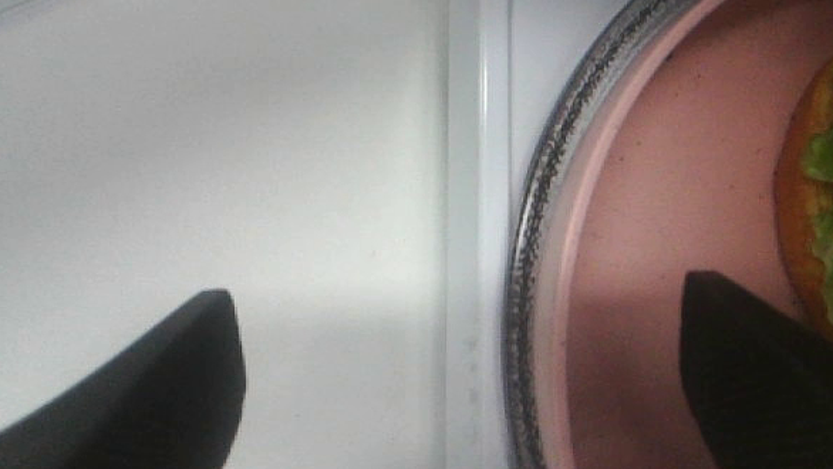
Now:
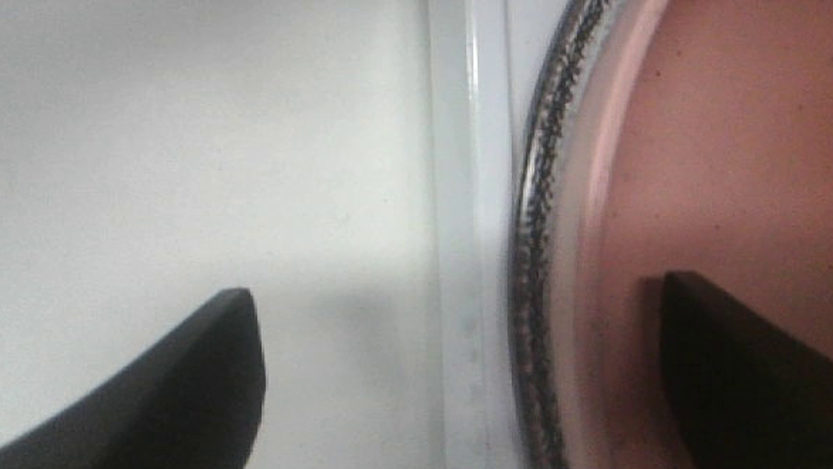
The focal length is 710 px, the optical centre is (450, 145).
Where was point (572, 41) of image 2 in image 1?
[558, 131]
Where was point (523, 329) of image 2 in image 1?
[513, 347]
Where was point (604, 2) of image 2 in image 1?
[584, 101]
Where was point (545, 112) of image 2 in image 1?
[536, 184]
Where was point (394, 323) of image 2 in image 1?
[404, 342]
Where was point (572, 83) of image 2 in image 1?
[557, 161]
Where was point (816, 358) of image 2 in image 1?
on the gripper
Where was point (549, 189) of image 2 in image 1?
[536, 242]
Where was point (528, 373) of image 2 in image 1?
[515, 381]
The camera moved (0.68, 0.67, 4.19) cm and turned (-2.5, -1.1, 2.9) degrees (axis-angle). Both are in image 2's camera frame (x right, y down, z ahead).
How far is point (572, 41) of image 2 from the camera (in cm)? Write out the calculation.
In image 1: (558, 131)
Lens distortion: small
With the camera's turn undone = (558, 131) rotated by (2.5, 1.1, -2.9) degrees = (571, 94)
Disparity in y = 94 − 41 = 53 px
Pixels from centre = 94 − 145 = -51 px
Depth = (focal length × move down − pixels from centre × move ahead) / disparity = (710 × 0.67 − (-51) × 4.19) / 53 = (475.7 − (-213.69)) / 53 = 689.39 / 53 = 13.0 cm
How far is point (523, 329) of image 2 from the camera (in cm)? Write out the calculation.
In image 1: (513, 347)
Lens distortion: small
With the camera's turn undone = (513, 347) rotated by (2.5, 1.1, -2.9) degrees = (535, 311)
Disparity in y = 311 − 329 = -18 px
Pixels from centre = 311 − 145 = 166 px
Depth = (focal length × move down − pixels from centre × move ahead) / disparity = (710 × 0.67 − 166 × 4.19) / (-18) = (475.7 − 695.54) / (-18) = -219.84 / (-18) = 12.2 cm
